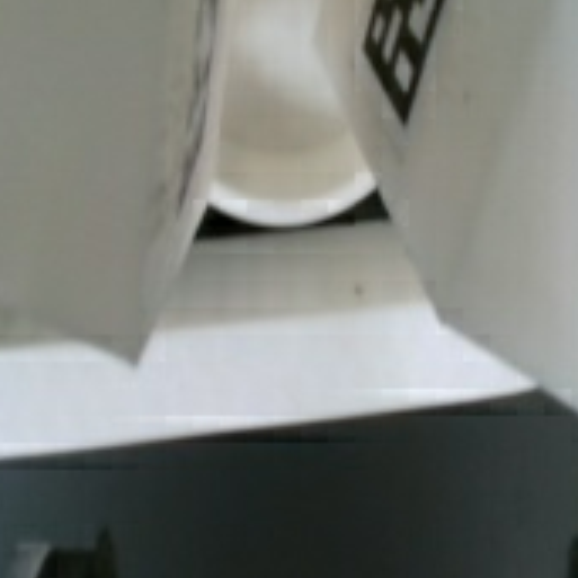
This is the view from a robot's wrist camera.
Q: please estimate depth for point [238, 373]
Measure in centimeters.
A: 15.1 cm.
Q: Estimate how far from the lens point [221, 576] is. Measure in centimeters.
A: 21.3 cm.
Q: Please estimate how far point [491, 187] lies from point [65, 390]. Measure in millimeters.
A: 122 mm.
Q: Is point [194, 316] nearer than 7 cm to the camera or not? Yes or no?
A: No.
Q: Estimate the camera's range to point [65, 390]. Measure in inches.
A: 5.9 in.
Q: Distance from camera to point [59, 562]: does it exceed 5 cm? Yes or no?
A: Yes.
